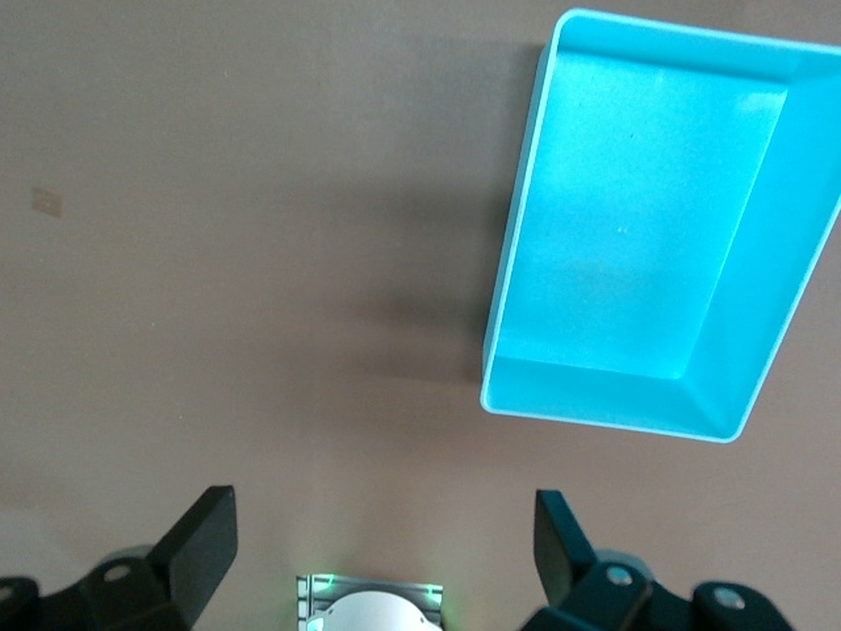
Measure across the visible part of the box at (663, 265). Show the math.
True size ≈ 32.1 cm
Edge pixels: (639, 431), (699, 29)
Apparent size = sqrt((699 - 639)^2 + (431 - 29)^2) = 406 px
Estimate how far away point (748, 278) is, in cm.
46.9
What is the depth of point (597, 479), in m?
0.605
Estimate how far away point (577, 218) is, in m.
0.491
